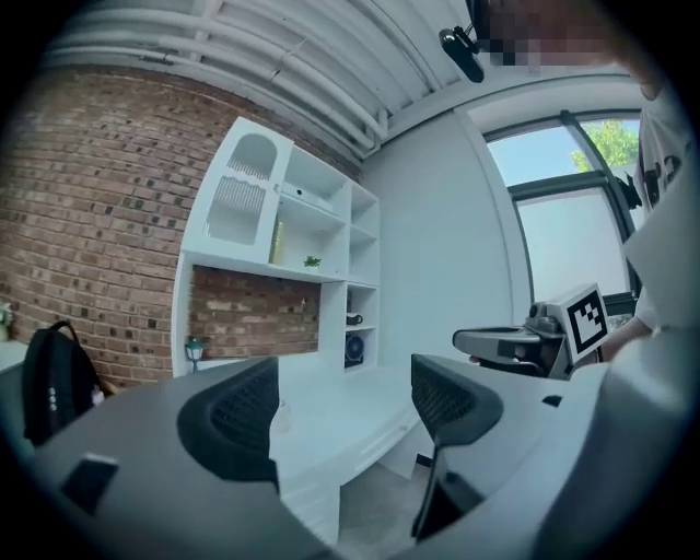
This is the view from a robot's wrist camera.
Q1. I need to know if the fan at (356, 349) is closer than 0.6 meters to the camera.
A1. No.

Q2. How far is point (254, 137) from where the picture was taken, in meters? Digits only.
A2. 0.568

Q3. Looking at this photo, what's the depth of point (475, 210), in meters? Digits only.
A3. 0.775

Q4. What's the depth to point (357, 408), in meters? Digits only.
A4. 0.545

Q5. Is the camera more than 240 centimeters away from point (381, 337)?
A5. No.

